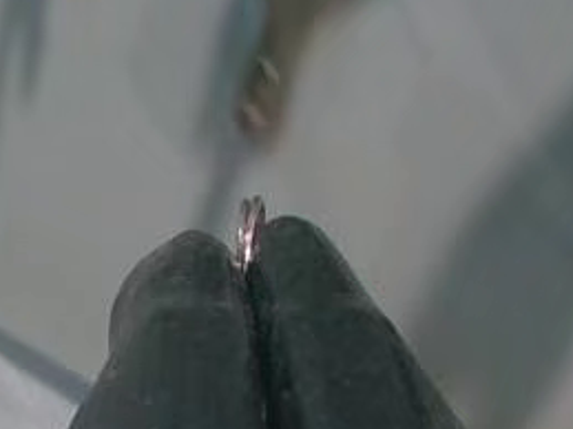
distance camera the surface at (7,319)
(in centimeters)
20.7 cm.
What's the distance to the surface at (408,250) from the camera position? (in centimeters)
15.2 cm.
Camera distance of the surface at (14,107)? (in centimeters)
18.9 cm.
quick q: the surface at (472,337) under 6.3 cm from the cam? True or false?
False.
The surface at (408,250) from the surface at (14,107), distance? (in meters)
0.092 m.
